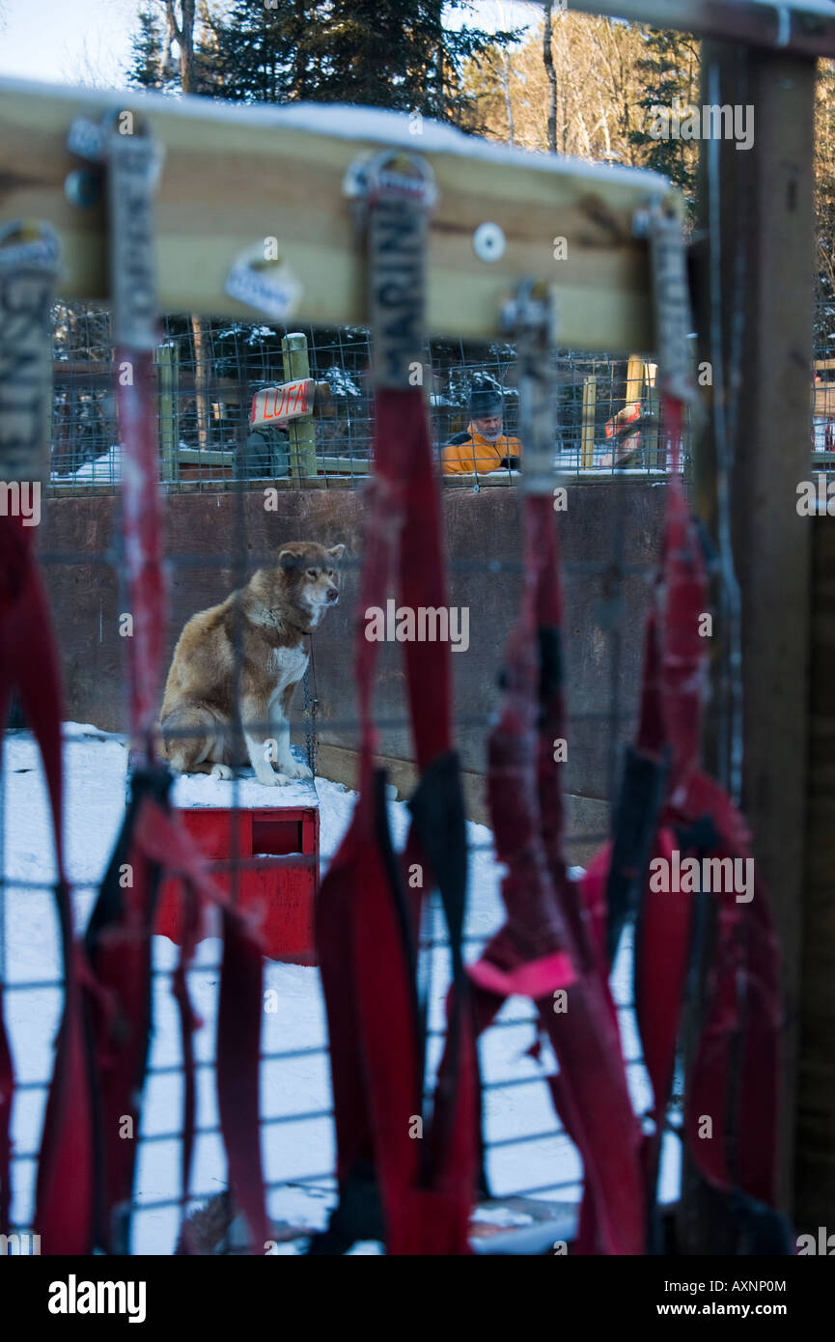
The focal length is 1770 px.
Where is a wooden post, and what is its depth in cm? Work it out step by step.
Pixel: (764, 513)
Opposite edges: (727, 1245), (764, 52)
Size in pixels = √((764 − 727)² + (1245 − 52)²) = 1194 px
Actual size ≈ 106.1 cm
Distance = focal length × actual size ÷ size in pixels = 1770 × 106.1 ÷ 1194 = 157.3 cm
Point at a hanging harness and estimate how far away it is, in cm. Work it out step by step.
Pixel: (141, 838)
Opposite edges: (125, 1248), (133, 129)
Size in pixels = √((133 − 125)² + (1248 − 129)²) = 1119 px
Actual size ≈ 89.2 cm
Distance = focal length × actual size ÷ size in pixels = 1770 × 89.2 ÷ 1119 = 141.1 cm
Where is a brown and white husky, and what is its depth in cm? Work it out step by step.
Pixel: (260, 675)
Opposite edges: (198, 771), (310, 541)
Size in pixels = √((310 − 198)² + (771 − 541)²) = 256 px
Actual size ≈ 58.4 cm
Distance = focal length × actual size ÷ size in pixels = 1770 × 58.4 ÷ 256 = 403.8 cm
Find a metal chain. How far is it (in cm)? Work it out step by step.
Pixel: (310, 711)
Opposite edges: (310, 642), (315, 776)
Size in pixels = √((315 − 310)² + (776 − 642)²) = 134 px
Actual size ≈ 32.8 cm
Distance = focal length × actual size ÷ size in pixels = 1770 × 32.8 ÷ 134 = 433.3 cm
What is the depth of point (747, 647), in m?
1.587
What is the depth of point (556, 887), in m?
1.487
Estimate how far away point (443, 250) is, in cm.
147.9
